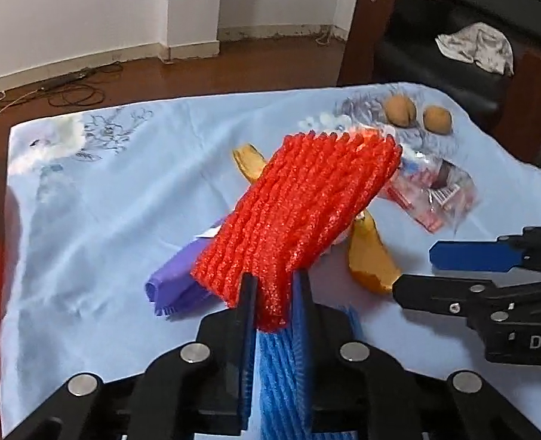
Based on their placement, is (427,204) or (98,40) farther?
(98,40)

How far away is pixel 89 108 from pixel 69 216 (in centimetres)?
123.4

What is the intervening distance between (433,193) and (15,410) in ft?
0.999

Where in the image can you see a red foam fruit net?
(302, 212)

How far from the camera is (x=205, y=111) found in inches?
13.27

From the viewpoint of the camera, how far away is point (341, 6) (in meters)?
2.180

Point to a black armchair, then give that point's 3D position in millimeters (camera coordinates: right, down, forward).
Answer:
(486, 43), at (872, -686, 1162)

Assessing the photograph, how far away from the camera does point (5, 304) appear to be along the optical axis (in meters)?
0.168

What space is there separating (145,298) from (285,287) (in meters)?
0.108

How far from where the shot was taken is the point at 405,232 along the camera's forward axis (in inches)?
10.61

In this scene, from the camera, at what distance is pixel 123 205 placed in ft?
0.807

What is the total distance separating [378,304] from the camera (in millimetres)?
219

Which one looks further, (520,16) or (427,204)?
(520,16)

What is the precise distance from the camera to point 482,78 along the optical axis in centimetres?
102.9

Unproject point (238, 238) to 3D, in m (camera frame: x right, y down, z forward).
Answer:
(-0.013, 0.007, 0.146)

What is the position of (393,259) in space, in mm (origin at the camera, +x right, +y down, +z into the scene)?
(86, 29, 248)

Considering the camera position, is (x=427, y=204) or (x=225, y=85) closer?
(x=427, y=204)

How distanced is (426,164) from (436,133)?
7.8 centimetres

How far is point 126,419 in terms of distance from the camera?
68mm
